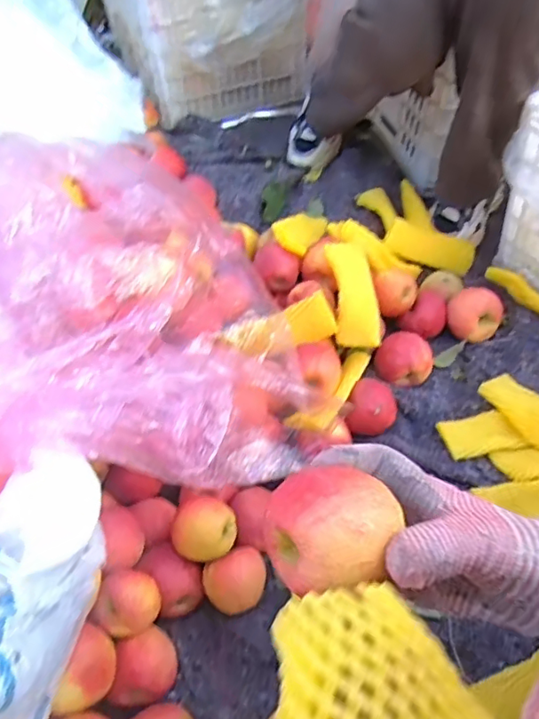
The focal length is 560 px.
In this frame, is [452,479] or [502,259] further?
[502,259]

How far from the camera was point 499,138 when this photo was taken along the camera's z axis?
871 millimetres

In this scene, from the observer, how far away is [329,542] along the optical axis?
274 mm

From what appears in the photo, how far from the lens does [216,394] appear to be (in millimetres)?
568

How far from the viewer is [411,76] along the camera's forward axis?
0.799m

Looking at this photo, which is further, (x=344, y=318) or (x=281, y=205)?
(x=281, y=205)

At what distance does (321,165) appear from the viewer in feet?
3.858

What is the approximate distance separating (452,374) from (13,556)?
677 mm

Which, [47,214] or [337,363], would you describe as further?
[337,363]

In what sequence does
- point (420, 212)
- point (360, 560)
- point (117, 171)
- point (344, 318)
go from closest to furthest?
point (360, 560), point (117, 171), point (344, 318), point (420, 212)

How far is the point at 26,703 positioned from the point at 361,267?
2.170ft

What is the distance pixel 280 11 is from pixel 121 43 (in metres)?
0.436

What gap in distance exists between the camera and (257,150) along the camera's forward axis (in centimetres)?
118.6

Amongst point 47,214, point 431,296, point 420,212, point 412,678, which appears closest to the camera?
point 412,678

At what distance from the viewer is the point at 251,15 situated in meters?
1.161

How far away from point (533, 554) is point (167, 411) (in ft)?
1.150

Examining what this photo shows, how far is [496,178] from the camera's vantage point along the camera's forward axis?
95.4 centimetres

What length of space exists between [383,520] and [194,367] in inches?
12.20

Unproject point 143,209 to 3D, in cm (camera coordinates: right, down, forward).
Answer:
(-13.3, -15.8, 58.9)

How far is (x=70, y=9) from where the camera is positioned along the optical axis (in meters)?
1.021

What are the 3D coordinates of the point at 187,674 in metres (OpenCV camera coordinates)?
(-0.093, 0.360, 0.645)

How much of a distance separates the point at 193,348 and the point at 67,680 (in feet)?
1.127

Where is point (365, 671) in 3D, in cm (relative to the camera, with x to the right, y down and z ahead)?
(3.3, 10.8, 19.5)
